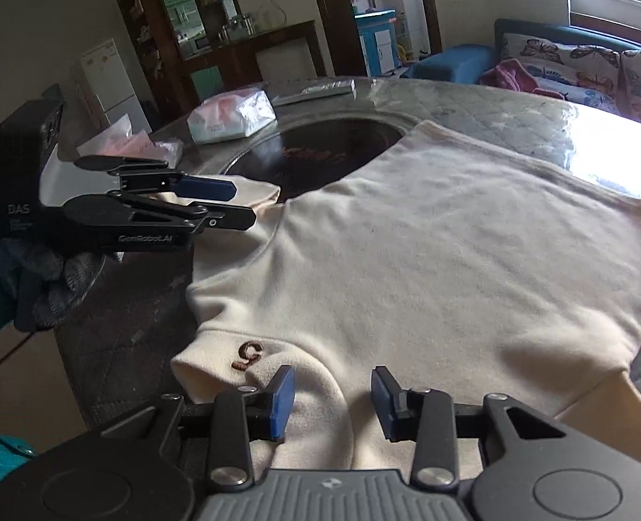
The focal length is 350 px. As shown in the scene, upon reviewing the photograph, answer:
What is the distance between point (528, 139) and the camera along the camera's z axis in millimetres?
333

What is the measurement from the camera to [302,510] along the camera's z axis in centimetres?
4.3

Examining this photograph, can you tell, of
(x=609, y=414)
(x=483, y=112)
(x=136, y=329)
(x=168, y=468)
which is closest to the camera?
(x=168, y=468)

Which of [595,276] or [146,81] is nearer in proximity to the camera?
[595,276]

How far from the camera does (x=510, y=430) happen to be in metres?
0.063

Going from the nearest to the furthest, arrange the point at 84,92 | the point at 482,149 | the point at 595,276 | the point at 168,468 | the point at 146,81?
the point at 168,468, the point at 595,276, the point at 482,149, the point at 84,92, the point at 146,81

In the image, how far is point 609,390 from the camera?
0.111m

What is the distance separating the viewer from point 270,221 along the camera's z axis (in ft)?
0.955

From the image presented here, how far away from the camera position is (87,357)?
236 mm

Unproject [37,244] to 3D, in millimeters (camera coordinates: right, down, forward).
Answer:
(-193, -16, 181)

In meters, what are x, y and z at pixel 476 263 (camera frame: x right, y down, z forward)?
(0.100, 0.001, 0.210)

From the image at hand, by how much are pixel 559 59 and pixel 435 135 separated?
1.469 meters

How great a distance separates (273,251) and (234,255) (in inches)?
1.48

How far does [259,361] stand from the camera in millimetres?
182

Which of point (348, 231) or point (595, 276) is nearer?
point (595, 276)

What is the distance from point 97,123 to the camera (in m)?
3.170

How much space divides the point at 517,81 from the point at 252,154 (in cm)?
127.7

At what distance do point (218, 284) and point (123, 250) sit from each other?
0.073m

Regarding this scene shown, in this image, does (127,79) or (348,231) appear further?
(127,79)

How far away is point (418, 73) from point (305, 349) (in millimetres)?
1297

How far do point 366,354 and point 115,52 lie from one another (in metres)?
4.259

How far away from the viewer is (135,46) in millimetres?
3299

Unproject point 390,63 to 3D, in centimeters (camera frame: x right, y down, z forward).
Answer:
(67.7, -200.0, 308.4)
